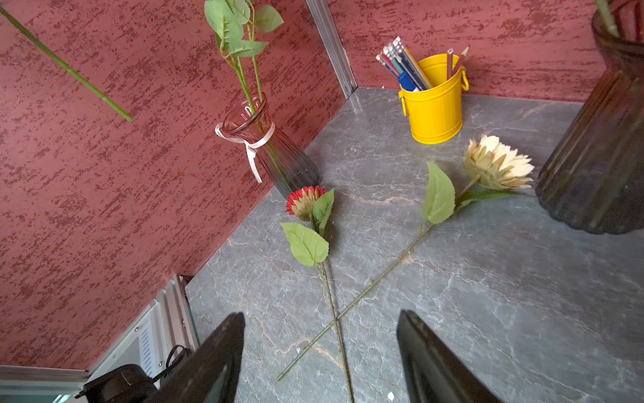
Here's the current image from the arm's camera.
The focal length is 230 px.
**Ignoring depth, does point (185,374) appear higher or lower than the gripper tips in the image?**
lower

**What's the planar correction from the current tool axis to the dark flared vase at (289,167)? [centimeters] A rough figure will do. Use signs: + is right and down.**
(-6, 7)

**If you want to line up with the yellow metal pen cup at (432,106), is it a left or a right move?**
right

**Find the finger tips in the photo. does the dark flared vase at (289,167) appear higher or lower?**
higher

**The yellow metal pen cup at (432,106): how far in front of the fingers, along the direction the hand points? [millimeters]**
347

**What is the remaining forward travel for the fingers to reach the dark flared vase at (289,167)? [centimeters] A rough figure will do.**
38

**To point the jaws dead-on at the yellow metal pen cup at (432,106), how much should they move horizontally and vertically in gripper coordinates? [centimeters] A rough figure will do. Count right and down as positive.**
(19, -4)

